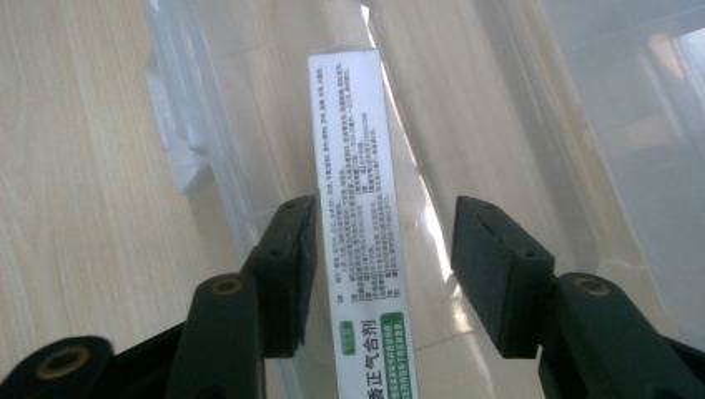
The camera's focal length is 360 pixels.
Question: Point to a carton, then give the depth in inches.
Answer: (353, 157), 5.0 inches

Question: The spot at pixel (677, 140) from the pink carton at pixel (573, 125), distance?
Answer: I don't see a pink carton.

